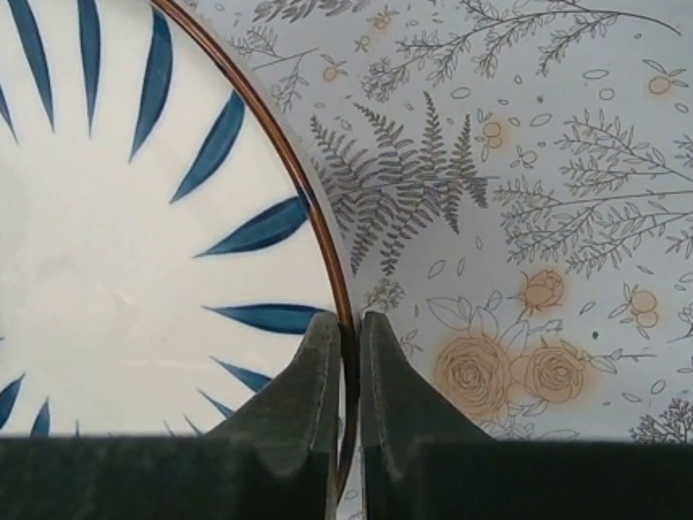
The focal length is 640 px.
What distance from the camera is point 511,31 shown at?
31.4 cm

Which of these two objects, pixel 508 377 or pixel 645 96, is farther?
pixel 508 377

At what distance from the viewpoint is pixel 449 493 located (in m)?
0.033

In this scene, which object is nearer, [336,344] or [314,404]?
[314,404]

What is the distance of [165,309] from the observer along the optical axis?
0.601 ft

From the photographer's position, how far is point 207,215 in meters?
0.167

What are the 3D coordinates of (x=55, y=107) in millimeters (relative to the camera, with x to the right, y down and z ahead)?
(-81, -43, 177)

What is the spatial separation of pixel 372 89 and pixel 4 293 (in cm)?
21.7

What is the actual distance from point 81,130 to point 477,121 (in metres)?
0.204

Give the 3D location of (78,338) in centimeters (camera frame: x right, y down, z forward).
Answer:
(-8.6, 2.5, 20.5)

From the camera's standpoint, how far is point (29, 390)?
22.1 cm

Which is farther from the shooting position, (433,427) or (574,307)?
(574,307)

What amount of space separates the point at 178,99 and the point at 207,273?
4.6 cm

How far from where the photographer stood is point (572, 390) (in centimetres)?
29.3

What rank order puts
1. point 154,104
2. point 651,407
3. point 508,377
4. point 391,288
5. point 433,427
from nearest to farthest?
point 433,427 → point 154,104 → point 651,407 → point 508,377 → point 391,288

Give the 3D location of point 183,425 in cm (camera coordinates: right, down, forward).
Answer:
(-4.9, 5.0, 19.3)

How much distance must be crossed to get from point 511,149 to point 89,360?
0.214m

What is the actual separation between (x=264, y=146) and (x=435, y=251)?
7.52 inches

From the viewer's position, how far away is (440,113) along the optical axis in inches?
13.04

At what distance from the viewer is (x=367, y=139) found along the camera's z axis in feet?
1.158

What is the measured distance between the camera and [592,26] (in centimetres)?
29.4

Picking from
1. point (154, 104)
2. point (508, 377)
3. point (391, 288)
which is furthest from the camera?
point (391, 288)

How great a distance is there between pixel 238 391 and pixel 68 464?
0.148 metres
